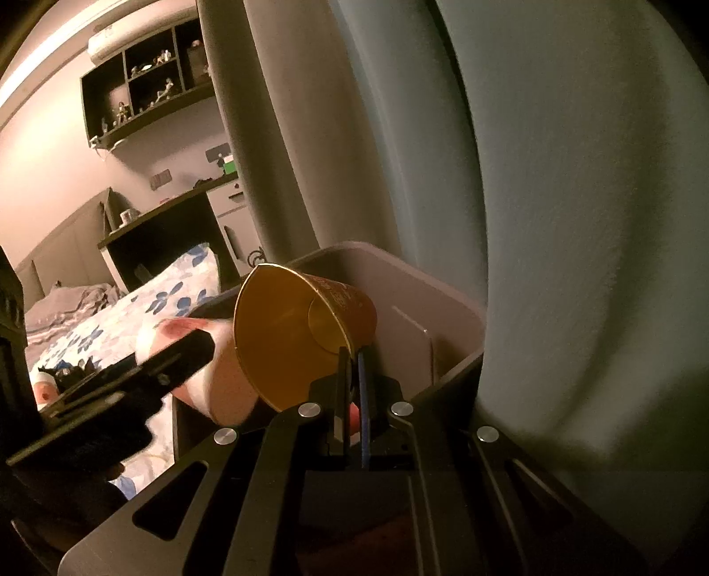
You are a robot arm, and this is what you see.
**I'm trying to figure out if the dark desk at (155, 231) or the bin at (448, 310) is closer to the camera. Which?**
the bin

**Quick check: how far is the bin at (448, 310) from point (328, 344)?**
roughly 0.107 metres

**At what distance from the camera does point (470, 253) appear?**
It's about 0.179 metres away.

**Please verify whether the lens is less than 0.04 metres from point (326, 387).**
No

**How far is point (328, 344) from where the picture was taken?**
0.167 metres from the camera.

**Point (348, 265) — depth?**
It's roughly 0.340 metres from the lens.

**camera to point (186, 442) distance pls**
That's 0.137 metres.

